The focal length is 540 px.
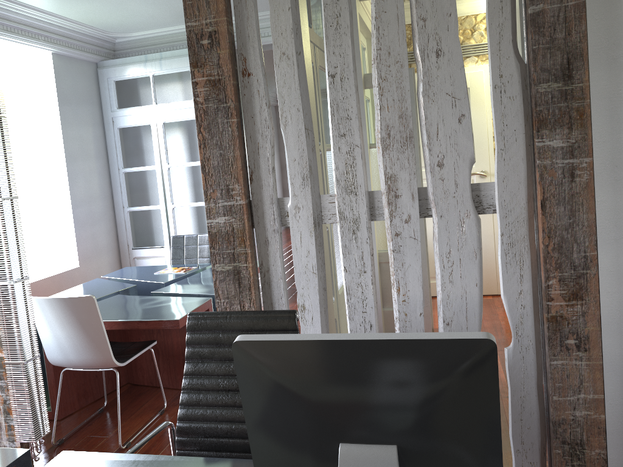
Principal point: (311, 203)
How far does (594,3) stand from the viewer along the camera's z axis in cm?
181

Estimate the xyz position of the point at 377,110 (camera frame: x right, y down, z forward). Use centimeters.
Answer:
(25, -35, 206)

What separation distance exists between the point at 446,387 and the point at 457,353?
0.22 ft

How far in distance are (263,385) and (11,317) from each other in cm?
206

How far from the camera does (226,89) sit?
214cm

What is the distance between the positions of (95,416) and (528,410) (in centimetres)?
274

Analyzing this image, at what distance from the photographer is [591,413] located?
1.95 m

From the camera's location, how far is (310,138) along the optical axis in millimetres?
2133

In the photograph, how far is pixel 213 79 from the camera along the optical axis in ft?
7.05

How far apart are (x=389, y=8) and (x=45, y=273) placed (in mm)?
4438

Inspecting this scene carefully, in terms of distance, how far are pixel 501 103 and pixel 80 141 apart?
4687 millimetres

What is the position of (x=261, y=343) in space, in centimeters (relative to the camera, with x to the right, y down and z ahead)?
(-9, 26, 101)

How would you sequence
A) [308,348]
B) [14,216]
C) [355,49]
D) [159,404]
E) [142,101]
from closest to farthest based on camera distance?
[308,348], [14,216], [159,404], [355,49], [142,101]

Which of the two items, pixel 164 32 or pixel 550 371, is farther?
pixel 164 32

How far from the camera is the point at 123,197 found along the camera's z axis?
5.93 m

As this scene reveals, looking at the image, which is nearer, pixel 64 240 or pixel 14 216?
pixel 14 216

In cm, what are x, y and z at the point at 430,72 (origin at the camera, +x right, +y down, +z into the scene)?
(44, -49, 199)

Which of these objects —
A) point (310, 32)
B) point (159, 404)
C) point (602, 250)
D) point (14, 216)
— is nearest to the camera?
point (602, 250)

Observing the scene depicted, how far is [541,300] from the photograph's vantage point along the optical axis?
1999 mm

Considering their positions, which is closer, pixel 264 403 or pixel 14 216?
pixel 264 403

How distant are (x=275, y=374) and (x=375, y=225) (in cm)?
344

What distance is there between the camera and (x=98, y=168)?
577cm

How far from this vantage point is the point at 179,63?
560 cm
